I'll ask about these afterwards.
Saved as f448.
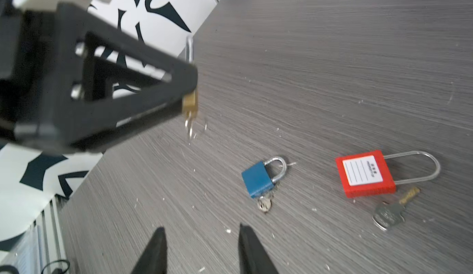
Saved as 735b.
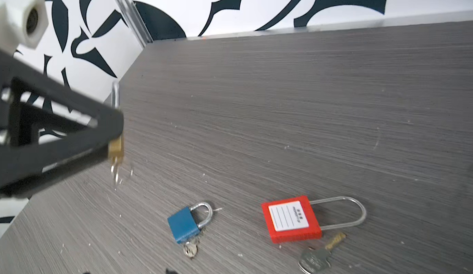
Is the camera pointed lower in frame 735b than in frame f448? No
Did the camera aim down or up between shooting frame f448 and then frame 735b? Up
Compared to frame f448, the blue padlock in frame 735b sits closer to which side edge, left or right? Left
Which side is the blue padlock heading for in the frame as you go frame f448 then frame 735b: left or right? Left
